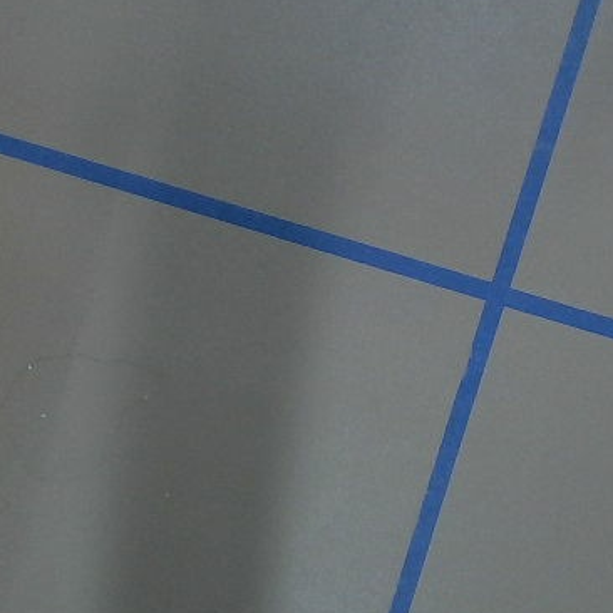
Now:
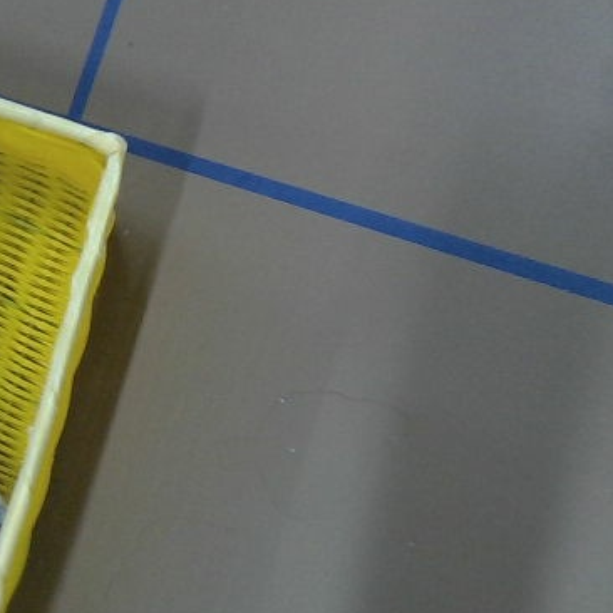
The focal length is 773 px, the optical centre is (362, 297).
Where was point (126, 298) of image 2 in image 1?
out of view
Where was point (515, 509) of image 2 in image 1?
[267, 455]
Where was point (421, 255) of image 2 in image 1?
[166, 213]
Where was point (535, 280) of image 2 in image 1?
[279, 237]
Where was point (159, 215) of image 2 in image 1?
out of view
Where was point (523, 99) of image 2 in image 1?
[262, 55]
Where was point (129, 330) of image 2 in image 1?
out of view
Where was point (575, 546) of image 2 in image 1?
[322, 484]
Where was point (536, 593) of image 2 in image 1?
[289, 529]
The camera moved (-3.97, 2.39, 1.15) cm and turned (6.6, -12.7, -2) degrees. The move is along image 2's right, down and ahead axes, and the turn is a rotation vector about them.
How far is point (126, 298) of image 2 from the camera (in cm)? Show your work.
Match in image 1: out of view, so can't triangulate
Depth ~ 43.9 cm
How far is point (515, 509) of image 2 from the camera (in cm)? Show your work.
Match in image 1: (267, 455)
Lens distortion: small
Corrected for the turn = (267, 455) rotated by (-6.6, 12.7, 2) degrees = (432, 550)
Parallax in x = 432 - 515 = -83 px
Pixels from centre = 432 - 362 = 70 px
Depth = (focal length * move right - pixels from centre * move ahead) / parallax = (773 * (-3.97) - 70 * 1.15) / (-83) = (-3068.81 - 80.5) / (-83) = -3149.31 / (-83) = 37.9 cm
